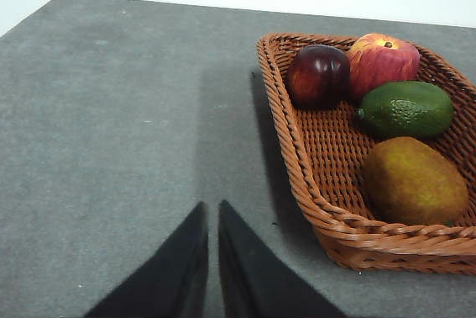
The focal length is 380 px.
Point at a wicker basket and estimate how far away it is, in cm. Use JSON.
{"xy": [308, 172], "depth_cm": 22.9}
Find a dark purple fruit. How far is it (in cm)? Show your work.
Pixel: (318, 75)
Opposite edges: (317, 45), (317, 108)
Span in pixels = 108 - 45 = 63 px
Real span: about 6.4 cm
Depth = focal length * real span / span in pixels = 380 * 6.4 / 63 = 38.6 cm
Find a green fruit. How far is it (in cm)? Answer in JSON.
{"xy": [406, 108], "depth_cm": 32.8}
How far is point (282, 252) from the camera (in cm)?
25.3
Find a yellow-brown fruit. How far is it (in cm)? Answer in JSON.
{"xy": [415, 182], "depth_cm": 24.5}
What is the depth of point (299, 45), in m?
0.43
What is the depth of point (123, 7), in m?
0.67
